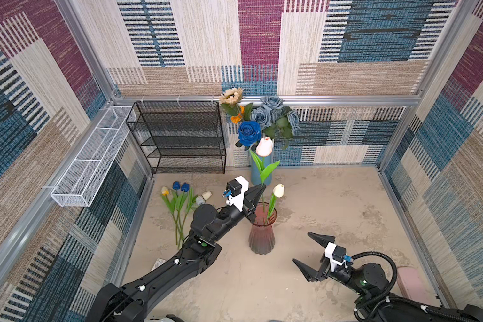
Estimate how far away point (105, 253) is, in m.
0.898
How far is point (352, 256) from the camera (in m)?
0.622
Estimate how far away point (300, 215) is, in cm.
105.6
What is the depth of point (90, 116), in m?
0.843
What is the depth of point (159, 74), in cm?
89.6
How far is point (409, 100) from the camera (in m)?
0.990
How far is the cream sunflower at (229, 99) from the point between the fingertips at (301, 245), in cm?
56.1
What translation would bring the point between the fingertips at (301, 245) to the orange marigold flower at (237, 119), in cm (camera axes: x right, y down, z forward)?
-21.2, -44.6, 23.2
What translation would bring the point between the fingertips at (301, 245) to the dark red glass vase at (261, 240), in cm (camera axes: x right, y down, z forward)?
-11.4, 3.9, 27.1
